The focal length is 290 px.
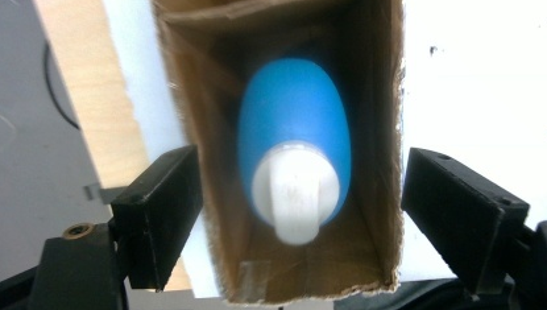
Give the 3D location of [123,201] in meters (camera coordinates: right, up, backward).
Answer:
(-0.036, -0.011, -0.069)

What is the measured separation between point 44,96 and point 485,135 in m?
1.280

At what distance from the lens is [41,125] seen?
1.054m

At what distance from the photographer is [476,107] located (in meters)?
0.274

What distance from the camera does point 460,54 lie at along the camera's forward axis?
26.2 cm

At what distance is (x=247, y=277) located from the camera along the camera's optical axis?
17.3 cm

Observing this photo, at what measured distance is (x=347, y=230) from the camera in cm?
18.7

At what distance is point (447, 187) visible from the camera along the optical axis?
83 millimetres

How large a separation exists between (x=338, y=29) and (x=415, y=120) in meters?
0.120

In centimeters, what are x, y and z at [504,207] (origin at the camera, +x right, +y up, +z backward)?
(5.4, -1.2, -6.6)

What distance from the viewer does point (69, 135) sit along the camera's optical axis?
1055 mm

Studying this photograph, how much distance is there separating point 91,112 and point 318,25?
0.268m

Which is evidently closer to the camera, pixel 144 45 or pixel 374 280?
pixel 374 280

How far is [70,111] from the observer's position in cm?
102.6

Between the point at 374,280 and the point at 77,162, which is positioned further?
the point at 77,162

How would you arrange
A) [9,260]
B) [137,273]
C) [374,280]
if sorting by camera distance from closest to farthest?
[137,273], [374,280], [9,260]

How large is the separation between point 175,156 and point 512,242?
0.308ft

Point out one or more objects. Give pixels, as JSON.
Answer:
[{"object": "blue bottle", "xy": [294, 128]}, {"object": "white cap", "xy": [294, 190]}]
